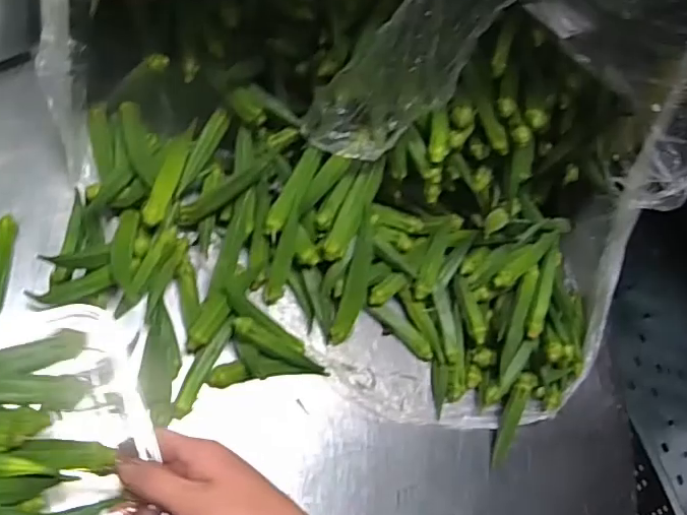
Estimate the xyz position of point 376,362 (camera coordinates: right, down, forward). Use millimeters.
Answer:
(34, 101, 607)

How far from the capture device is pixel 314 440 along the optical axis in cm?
55.1

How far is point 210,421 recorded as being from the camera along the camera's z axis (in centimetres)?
52.3

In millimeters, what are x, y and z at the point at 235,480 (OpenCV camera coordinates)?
(-57, 124, 330)

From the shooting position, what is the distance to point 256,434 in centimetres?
53.9

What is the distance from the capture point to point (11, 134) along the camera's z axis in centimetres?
56.9

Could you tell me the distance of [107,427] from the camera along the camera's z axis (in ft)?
1.132

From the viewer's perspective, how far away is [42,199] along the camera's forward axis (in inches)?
21.69

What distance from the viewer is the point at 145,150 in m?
0.544

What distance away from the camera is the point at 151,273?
0.526m

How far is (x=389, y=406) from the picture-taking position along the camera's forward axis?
1.944ft

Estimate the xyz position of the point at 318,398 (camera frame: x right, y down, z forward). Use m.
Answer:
(-0.021, 0.128, 0.567)
